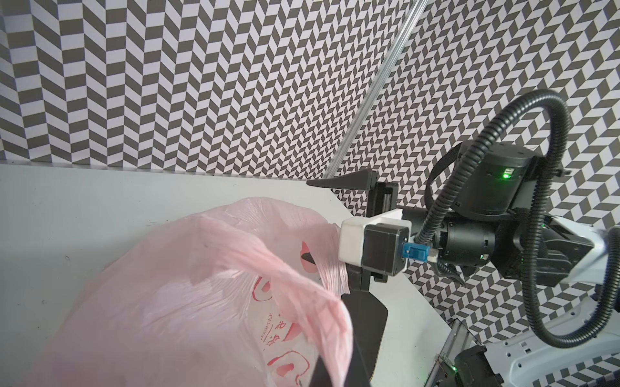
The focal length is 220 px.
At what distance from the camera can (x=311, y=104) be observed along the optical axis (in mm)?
738

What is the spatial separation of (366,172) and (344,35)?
61.2 cm

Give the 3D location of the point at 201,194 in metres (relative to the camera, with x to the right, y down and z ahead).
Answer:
(-0.324, -0.032, 0.537)

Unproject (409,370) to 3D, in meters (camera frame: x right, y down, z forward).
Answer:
(0.169, 0.334, 0.479)

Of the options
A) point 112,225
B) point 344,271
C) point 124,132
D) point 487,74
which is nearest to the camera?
point 344,271

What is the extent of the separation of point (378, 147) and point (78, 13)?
31.20 inches

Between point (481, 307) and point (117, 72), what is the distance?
1051 millimetres

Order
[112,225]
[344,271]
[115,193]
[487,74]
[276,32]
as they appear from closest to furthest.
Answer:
[344,271]
[112,225]
[115,193]
[276,32]
[487,74]

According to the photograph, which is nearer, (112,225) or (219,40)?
(112,225)

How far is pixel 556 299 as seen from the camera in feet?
1.869

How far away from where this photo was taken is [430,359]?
533 millimetres

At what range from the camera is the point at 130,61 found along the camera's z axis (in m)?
0.410

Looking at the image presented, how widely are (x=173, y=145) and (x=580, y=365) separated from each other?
1.183 metres

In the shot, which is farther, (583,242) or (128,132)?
(128,132)

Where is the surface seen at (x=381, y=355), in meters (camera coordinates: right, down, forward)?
(0.106, 0.297, 0.473)

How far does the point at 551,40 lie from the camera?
535 millimetres

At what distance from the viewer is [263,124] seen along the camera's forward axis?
675 millimetres

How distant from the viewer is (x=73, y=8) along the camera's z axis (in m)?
0.337

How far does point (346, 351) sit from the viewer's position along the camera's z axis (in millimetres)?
73

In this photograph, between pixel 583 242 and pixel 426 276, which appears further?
pixel 426 276

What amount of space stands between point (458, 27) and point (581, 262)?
0.732 meters

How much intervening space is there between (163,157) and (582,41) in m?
1.031

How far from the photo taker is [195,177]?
1.862ft
